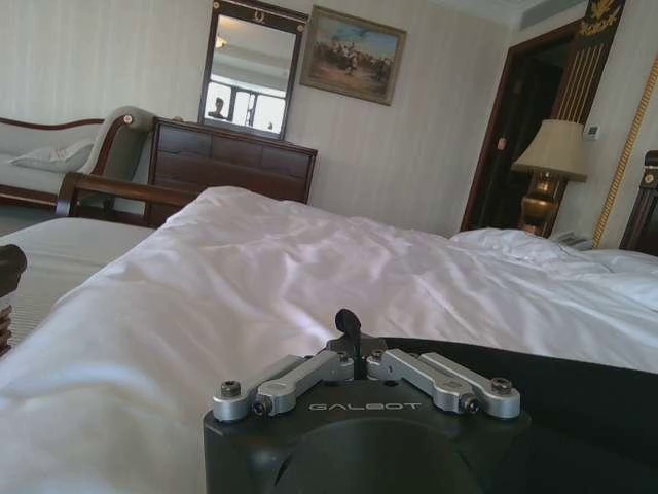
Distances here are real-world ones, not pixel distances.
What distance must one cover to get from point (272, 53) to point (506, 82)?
6.607 ft

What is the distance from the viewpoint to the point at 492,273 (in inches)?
41.75

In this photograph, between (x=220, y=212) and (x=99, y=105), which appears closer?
(x=220, y=212)

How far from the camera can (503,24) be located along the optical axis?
11.561ft

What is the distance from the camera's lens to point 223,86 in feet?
10.566

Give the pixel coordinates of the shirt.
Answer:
[576,386]

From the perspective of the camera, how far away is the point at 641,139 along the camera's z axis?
220.1 cm

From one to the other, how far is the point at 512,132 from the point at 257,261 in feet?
11.735

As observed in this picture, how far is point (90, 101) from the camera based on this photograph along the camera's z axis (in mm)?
3108

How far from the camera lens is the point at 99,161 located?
254.6 cm

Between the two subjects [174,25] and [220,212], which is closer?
[220,212]

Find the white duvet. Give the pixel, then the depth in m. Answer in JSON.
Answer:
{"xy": [257, 278], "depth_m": 0.557}

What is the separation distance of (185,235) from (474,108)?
360.5cm

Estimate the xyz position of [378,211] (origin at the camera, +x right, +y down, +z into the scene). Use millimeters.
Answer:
(438, -377, 3741)

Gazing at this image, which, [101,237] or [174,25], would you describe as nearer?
[101,237]

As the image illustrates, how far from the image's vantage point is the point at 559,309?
2.479 ft

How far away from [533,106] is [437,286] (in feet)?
11.335

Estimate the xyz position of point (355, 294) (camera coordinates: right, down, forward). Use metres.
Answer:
(0.036, 0.063, 0.605)

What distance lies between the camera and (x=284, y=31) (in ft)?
10.476
